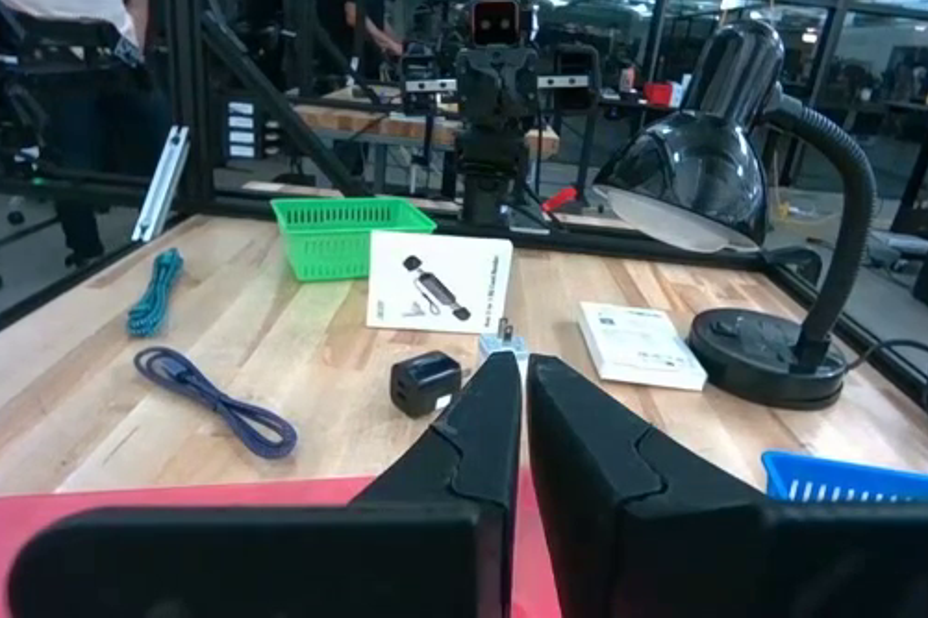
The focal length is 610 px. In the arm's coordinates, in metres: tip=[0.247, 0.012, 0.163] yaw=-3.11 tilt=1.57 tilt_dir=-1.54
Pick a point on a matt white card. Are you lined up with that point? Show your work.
Matt white card: at (436, 274)
Spot straight below the gripper: below the picture
Error right in the picture ≈ -0.037 m
Error up in the picture ≈ 0.378 m
Picture right, in the arm's axes = (cos(yaw), sin(yaw)) = (cos(-3.11), sin(-3.11)) = (-1.000, -0.032)
Picture up, in the arm's axes = (-sin(yaw), cos(yaw)) = (0.032, -1.000)
Move = error right × picture right + error up × picture up = -0.037 × (-1.000, -0.032) + 0.378 × (0.032, -1.000) = (0.049, -0.377) m
Goal = tip + move = (0.247, 0.012) + (0.049, -0.377) = (0.296, -0.365) m
Distance to move = √(0.049² + (-0.377)²) = 0.380 m
Lined up (within 0.02 m)? 0.380 ≥ 0.02, so no
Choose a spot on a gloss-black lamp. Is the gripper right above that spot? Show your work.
Gloss-black lamp: at (678, 184)
Spot straight below the gripper: below the picture
Error right in the picture ≈ 0.128 m
Error up in the picture ≈ 0.314 m
Picture right, in the arm's axes = (cos(yaw), sin(yaw)) = (cos(-3.11), sin(-3.11)) = (-1.000, -0.032)
Picture up, in the arm's axes = (-sin(yaw), cos(yaw)) = (0.032, -1.000)
Move = error right × picture right + error up × picture up = 0.128 × (-1.000, -0.032) + 0.314 × (0.032, -1.000) = (-0.118, -0.318) m
Goal = tip + move = (0.247, 0.012) + (-0.118, -0.318) = (0.129, -0.306) m
Distance to move = √((-0.118)² + (-0.318)²) = 0.339 m
Lined up (within 0.02 m)? 0.339 ≥ 0.02, so no
